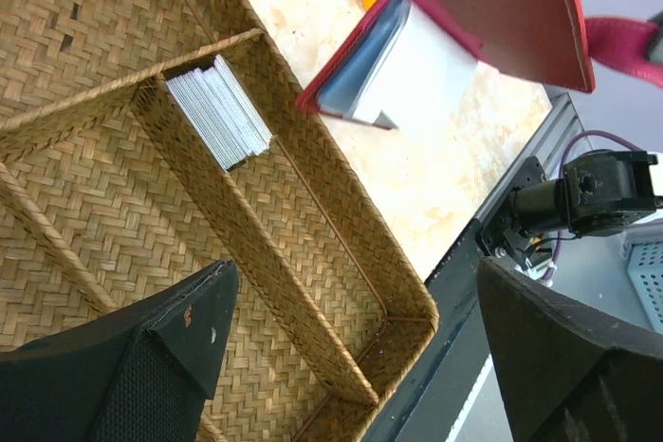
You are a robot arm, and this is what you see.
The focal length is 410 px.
What's the range from the camera to the brown woven tray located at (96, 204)? Give it in millimetres. Digits only.
241
How far must I translate sideways so my jaws align with the brown woven tray? Give it in millimetres. Digits only. Count right as positive.
-154
